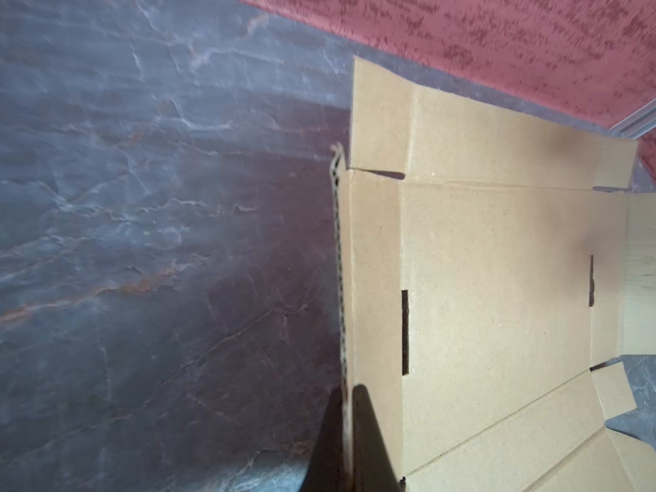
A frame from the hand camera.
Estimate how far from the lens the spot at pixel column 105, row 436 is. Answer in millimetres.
122mm

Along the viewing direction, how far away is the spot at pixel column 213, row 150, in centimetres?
19.1cm

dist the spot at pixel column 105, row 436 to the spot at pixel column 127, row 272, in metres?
0.067m

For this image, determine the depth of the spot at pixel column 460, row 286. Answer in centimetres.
14.0cm

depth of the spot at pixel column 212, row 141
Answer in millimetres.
194mm

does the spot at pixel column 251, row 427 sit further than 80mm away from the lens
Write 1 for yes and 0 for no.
1

